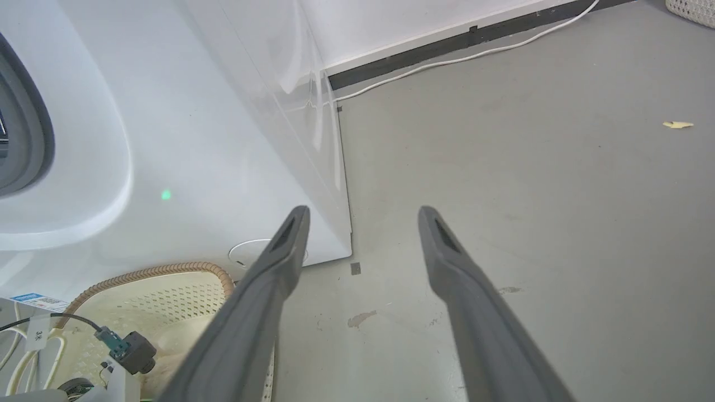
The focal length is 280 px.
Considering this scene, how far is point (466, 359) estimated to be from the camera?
0.07 metres

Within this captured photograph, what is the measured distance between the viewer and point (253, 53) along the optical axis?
9.30 inches

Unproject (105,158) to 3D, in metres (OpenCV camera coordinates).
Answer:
(-0.235, -0.038, 0.249)

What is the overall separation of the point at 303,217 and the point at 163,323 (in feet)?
1.73

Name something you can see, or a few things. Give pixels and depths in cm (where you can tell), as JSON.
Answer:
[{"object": "white cable", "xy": [447, 62]}, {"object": "basket", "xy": [168, 273], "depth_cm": 37.7}, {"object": "washing machine", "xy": [195, 140], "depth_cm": 22.3}]

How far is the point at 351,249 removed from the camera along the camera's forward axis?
44.0cm

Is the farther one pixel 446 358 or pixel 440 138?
pixel 440 138

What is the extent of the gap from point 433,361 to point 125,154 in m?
0.42

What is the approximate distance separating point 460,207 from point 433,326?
0.667ft

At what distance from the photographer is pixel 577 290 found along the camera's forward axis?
1.183 ft

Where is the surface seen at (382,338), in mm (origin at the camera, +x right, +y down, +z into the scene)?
(39, 202, 393)

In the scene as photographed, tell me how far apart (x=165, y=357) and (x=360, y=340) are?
336 millimetres

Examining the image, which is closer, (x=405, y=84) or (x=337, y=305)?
(x=337, y=305)

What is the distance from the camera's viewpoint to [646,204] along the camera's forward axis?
0.40m

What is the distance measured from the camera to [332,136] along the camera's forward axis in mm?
542

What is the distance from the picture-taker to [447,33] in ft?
2.20

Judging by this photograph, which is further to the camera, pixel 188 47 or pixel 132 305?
pixel 132 305

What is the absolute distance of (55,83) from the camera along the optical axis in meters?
0.19
